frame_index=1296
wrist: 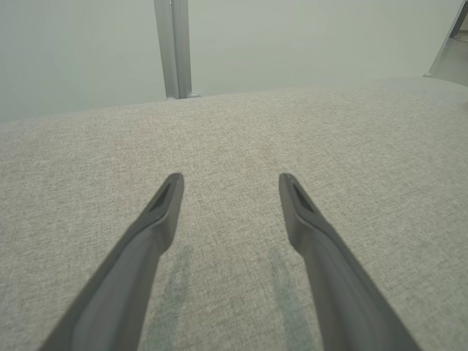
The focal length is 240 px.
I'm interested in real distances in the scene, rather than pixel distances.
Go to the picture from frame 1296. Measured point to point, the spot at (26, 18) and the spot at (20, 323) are 55.2 centimeters apart.
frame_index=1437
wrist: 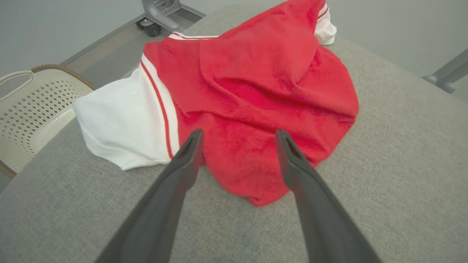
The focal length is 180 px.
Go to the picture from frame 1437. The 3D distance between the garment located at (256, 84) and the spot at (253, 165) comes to 6.9 centimeters.
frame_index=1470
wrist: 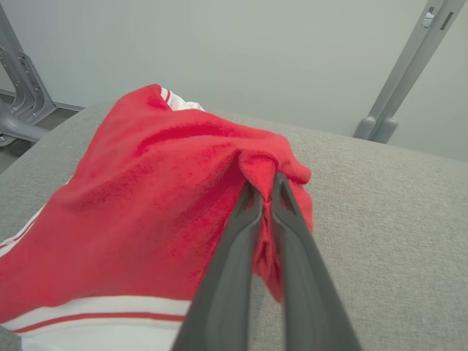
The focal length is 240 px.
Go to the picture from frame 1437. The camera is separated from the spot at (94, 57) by 64.2 centimeters.
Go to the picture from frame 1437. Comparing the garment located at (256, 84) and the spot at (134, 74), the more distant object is the spot at (134, 74).
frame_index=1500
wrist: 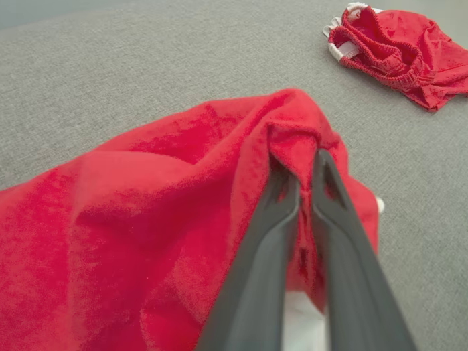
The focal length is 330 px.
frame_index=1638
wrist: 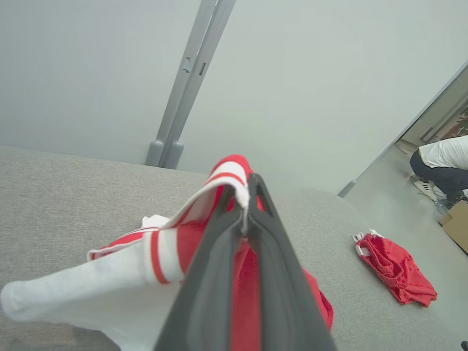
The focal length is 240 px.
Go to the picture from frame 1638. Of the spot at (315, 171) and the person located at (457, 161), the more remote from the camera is the person located at (457, 161).
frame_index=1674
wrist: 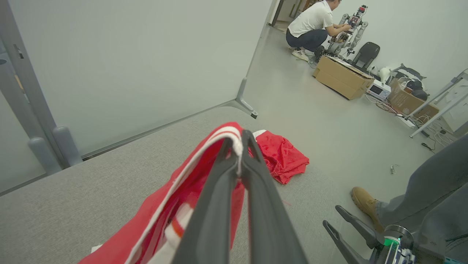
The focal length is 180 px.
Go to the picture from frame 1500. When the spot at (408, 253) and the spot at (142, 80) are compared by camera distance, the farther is the spot at (142, 80).
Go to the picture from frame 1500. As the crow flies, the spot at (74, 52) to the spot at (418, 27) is 36.9 centimeters.
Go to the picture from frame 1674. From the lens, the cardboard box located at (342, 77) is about 220.4 centimeters away.
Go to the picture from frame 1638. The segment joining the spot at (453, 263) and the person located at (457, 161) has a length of 162.4 centimeters.
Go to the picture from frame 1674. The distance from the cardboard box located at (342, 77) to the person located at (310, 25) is 119.2 centimeters.
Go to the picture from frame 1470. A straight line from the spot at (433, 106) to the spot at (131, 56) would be 78.3 centimeters long.
